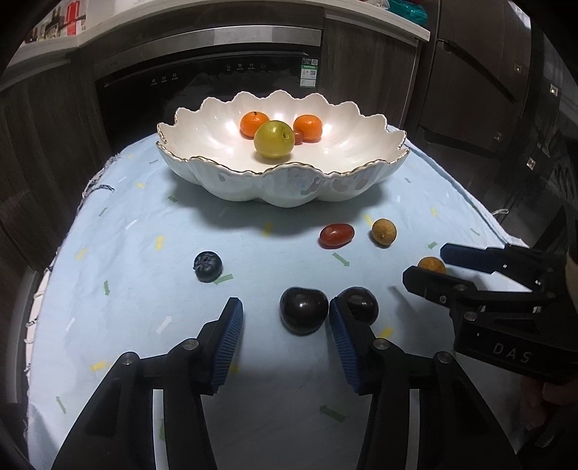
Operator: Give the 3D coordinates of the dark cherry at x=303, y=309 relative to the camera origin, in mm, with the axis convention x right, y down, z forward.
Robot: (10, 34, 117)
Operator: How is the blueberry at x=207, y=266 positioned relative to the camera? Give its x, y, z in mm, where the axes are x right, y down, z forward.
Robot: (-54, 14, 146)
